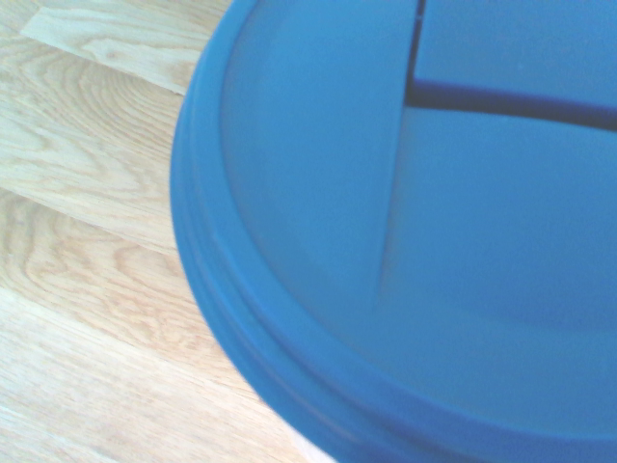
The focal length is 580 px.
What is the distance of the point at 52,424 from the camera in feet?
0.91

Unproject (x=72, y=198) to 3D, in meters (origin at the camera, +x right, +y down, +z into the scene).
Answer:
(-0.131, -0.016, 0.327)

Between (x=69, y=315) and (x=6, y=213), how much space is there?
0.07 metres

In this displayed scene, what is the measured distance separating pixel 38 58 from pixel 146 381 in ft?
0.71

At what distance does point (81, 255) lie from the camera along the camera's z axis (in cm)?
31.3

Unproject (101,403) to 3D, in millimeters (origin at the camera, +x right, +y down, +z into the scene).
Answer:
(-99, 84, 281)

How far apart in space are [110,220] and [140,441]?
0.386 ft

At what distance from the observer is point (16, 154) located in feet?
1.11

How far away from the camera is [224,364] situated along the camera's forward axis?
290 mm

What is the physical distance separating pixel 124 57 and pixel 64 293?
0.512 feet

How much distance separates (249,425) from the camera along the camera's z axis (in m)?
0.28

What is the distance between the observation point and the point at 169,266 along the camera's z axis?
0.31 m

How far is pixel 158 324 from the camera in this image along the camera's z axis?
0.975 ft

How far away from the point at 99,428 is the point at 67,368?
34 mm

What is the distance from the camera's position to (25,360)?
289mm

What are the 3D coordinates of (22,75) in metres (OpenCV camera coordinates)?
(-0.176, -0.093, 0.362)

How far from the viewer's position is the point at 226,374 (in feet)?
0.94

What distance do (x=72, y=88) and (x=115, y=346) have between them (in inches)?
6.52
